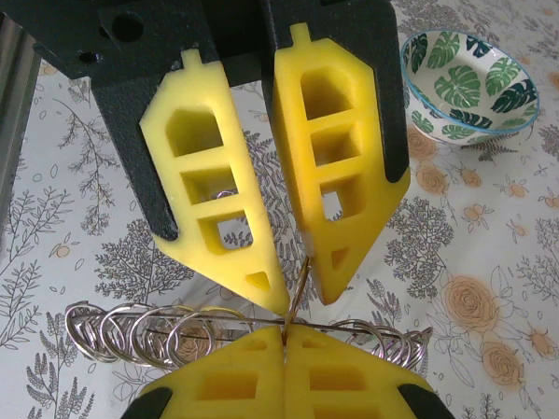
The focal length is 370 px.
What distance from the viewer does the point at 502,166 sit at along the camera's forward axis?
1.092 ft

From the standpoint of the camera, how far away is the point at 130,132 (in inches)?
3.01

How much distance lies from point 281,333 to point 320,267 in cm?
1.8

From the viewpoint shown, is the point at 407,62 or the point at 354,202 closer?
the point at 354,202

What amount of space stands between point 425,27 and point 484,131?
0.224m

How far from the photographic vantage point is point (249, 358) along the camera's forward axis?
74 millimetres

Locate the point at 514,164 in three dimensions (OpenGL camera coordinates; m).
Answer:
(0.220, 0.042, -0.337)

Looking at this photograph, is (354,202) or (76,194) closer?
(354,202)

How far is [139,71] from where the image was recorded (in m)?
0.074

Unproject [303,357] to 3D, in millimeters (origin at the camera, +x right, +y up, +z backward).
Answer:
(5, -30, -73)

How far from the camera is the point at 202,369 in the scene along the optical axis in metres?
0.070

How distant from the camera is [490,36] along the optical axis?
17.42 inches

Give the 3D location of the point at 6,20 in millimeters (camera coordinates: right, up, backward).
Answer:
(-247, 171, -324)

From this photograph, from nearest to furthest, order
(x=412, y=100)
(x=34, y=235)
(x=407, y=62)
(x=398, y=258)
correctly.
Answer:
(x=34, y=235)
(x=398, y=258)
(x=412, y=100)
(x=407, y=62)

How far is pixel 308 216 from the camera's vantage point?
87 millimetres

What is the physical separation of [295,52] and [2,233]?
0.245 m

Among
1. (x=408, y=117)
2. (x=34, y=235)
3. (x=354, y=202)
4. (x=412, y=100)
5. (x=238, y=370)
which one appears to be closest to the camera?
(x=238, y=370)

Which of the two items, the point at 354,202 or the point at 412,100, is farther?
the point at 412,100

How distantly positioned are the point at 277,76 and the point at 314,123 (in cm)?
1.3

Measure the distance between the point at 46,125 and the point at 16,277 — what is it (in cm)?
12.1

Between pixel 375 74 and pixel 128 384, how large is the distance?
0.204m

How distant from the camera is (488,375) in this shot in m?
0.235

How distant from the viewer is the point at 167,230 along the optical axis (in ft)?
0.271
